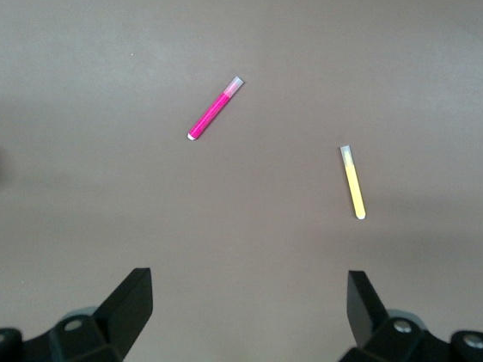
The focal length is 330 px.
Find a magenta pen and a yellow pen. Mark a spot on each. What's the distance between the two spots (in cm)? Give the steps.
Magenta pen: at (224, 97), depth ≈ 56.2 cm
Yellow pen: at (346, 153), depth ≈ 57.5 cm
Offset in the image plane ≈ 22.9 cm
Depth offset = 57.5 − 56.2 = 1.3 cm
Straight-line distance = √(offset in the image plane² + depth offset²) = √(22.9² + 1.3²) = 22.9 cm
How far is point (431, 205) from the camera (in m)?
0.587
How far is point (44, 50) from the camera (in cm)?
56.4
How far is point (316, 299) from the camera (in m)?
0.611
